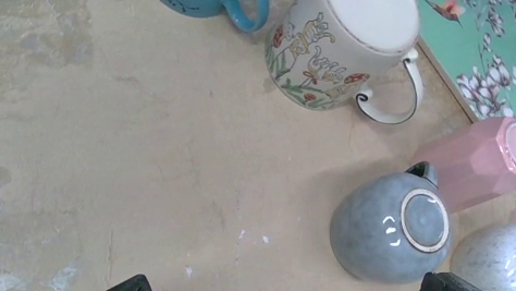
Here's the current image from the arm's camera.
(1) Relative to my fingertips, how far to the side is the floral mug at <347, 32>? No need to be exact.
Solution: Probably 3 cm to the right.
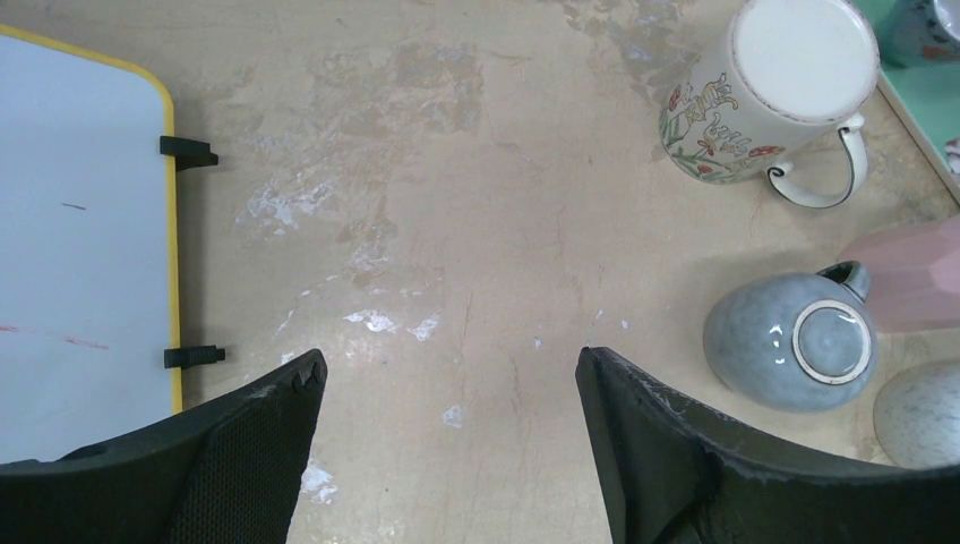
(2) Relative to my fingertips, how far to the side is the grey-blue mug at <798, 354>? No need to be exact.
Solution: Probably 20 cm to the right.
